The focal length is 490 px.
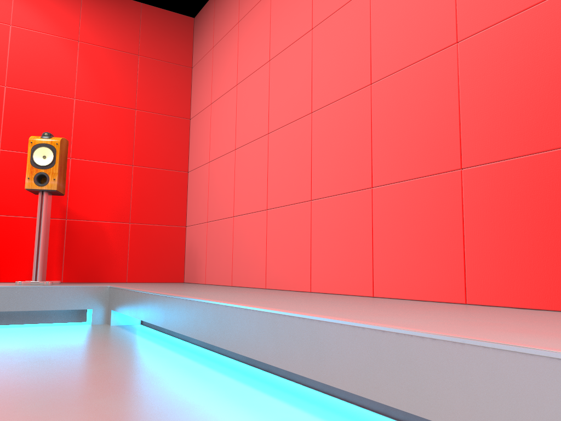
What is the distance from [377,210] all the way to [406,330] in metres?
1.31

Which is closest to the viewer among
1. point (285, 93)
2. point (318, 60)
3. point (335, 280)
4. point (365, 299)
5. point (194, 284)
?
point (365, 299)

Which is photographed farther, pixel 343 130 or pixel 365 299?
pixel 343 130

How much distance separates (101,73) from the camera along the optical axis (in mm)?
4137

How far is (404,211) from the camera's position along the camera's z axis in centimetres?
206

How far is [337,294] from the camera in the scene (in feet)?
7.93

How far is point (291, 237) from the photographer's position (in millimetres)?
2829

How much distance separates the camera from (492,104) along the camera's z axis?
5.68 feet

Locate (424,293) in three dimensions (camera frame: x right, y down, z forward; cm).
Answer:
(57, 33, 193)

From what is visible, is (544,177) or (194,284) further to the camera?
(194,284)

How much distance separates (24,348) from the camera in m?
2.18

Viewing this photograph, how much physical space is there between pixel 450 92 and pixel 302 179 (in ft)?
3.49

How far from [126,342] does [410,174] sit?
5.22ft

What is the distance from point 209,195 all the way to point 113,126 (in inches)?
41.3

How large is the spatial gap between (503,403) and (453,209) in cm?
118

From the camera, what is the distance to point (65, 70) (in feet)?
13.1

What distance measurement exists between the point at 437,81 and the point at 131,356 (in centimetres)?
169

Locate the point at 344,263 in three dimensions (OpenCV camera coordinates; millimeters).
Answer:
(313, 260, 2386)

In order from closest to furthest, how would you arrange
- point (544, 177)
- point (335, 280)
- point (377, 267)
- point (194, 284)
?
1. point (544, 177)
2. point (377, 267)
3. point (335, 280)
4. point (194, 284)

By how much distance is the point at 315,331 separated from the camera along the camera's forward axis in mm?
1187

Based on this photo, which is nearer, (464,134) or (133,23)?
(464,134)

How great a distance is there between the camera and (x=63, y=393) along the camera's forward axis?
1405mm

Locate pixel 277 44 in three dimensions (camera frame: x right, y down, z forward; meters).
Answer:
(-0.02, -1.08, 3.15)
